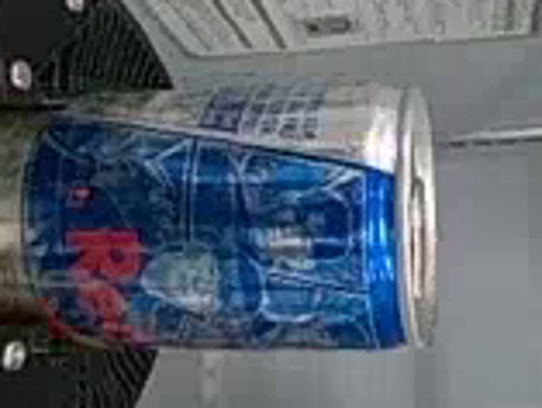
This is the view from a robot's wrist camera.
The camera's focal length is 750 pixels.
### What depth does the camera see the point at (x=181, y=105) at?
6.0 in.

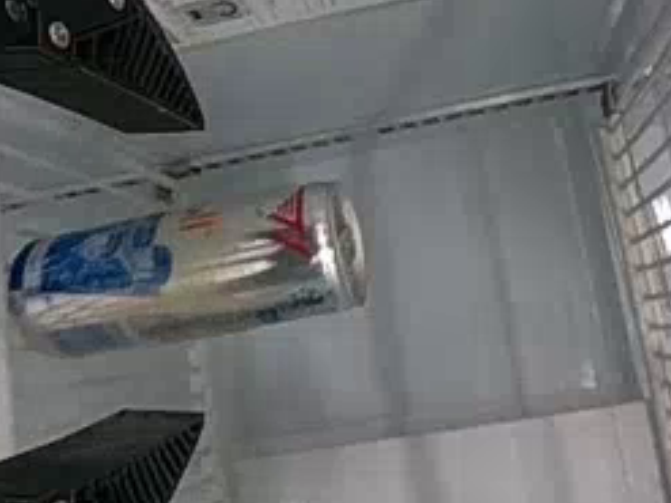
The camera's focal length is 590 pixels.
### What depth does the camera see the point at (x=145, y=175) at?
14.5 in.

